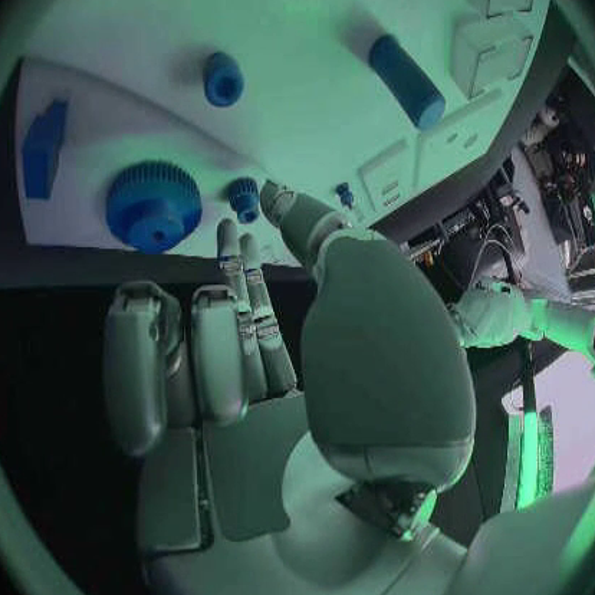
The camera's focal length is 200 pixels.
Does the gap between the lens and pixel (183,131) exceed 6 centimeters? yes
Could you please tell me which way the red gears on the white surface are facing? The gears on the white surface are blue, not red.
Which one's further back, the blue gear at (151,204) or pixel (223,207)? pixel (223,207)
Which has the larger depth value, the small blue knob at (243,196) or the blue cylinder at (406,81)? small blue knob
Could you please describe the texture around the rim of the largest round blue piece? Ridged, with fine teeth
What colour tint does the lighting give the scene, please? A green tint
